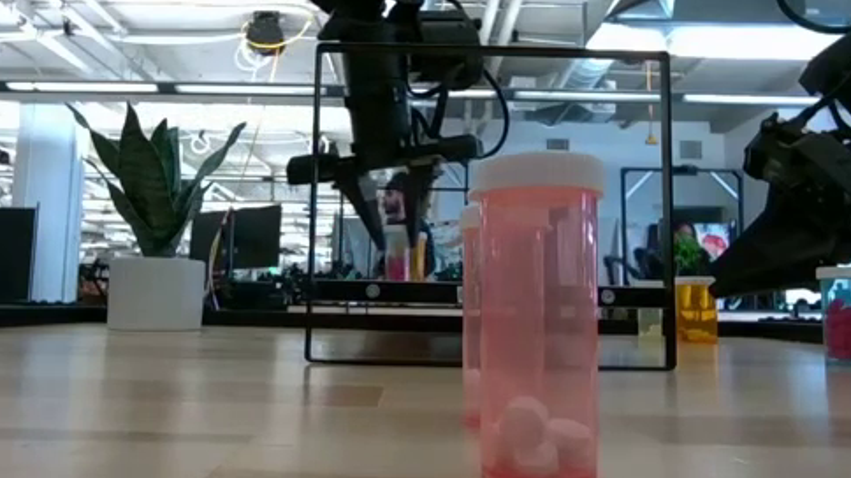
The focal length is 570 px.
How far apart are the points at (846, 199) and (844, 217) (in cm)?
2.0
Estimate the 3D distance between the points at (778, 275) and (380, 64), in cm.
37.3
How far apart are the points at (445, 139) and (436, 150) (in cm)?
1.2
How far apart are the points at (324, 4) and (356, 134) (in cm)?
13.0
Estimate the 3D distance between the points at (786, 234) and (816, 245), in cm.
2.1
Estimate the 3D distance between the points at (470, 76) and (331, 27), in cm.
14.7
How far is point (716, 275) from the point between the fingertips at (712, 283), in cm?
2.9
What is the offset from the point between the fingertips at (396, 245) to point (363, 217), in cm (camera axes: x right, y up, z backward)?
-3.2, 2.7, 1.5
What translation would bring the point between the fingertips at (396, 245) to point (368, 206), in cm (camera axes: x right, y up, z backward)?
-2.7, 3.7, 1.6
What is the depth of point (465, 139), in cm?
50.4
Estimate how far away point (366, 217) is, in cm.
54.9
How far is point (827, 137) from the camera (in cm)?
36.0
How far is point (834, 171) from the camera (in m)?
0.351
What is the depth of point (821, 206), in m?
0.379
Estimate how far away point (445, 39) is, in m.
0.538
